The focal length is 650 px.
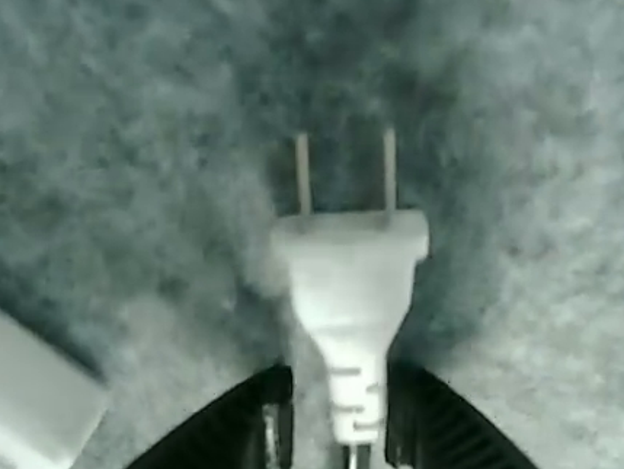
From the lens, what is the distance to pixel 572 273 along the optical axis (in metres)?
0.107

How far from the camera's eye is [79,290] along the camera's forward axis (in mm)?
114

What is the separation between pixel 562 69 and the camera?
0.096 m

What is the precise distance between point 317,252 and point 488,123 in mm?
33

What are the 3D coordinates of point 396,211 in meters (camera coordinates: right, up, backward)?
(0.013, 0.004, -0.103)

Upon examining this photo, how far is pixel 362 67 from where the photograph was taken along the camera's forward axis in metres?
0.098

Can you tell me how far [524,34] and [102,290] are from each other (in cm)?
7.9

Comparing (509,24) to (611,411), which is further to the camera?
(611,411)

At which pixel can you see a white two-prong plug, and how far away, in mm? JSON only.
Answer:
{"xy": [349, 259], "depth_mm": 96}

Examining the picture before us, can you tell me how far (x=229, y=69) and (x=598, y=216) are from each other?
62mm

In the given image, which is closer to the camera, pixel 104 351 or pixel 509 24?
pixel 509 24

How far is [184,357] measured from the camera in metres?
0.118

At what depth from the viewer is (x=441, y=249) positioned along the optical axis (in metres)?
0.107

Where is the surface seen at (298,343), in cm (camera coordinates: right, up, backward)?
(-0.2, -1.9, -11.5)

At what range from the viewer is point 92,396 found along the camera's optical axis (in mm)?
116

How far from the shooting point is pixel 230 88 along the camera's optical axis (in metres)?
0.101

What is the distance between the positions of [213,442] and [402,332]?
0.120 feet
